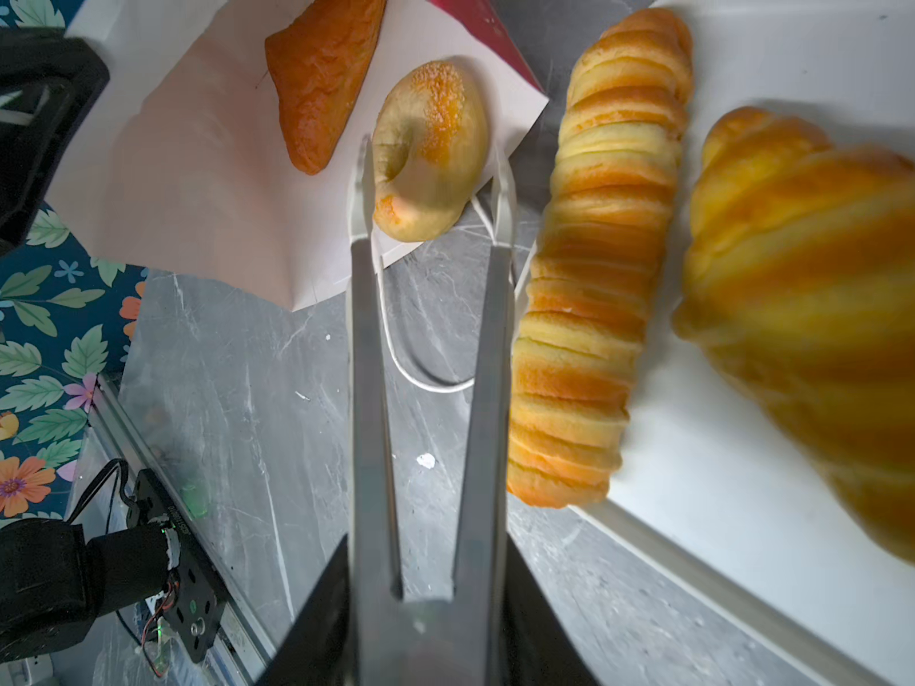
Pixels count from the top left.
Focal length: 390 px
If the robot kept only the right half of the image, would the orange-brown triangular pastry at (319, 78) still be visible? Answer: no
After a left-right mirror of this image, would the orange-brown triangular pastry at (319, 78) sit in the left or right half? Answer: right
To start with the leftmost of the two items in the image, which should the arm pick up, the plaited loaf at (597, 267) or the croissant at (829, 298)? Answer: the plaited loaf
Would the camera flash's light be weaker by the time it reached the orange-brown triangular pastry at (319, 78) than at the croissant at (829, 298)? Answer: yes
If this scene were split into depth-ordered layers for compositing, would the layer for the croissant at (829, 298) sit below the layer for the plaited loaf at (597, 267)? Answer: no
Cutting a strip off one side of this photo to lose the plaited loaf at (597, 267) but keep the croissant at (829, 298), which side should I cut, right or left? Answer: left
